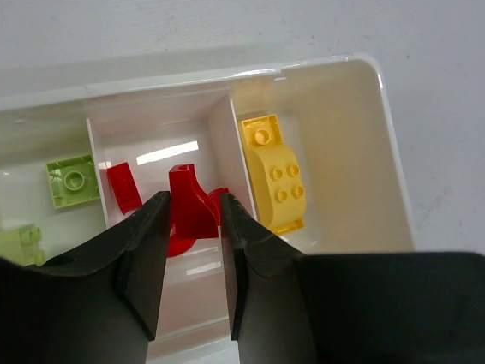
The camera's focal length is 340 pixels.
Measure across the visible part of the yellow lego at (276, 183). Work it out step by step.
Physical size ≈ 9.5 cm
Endpoints: (262, 117), (287, 231)
Size in pixels = √((287 - 262)² + (231 - 117)²) = 117 px
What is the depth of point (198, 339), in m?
0.198
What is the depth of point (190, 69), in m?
0.275
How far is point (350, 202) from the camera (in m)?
0.247
